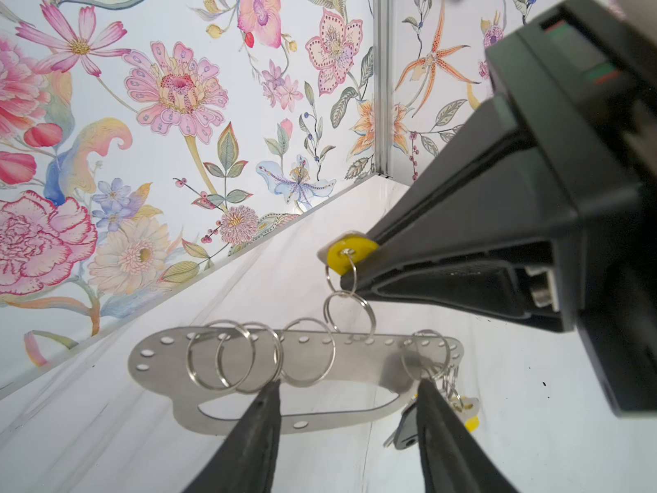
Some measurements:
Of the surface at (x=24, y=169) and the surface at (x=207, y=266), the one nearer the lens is the surface at (x=24, y=169).
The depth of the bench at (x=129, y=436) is 14.2 inches.
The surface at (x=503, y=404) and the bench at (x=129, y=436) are 17.9 inches apart.
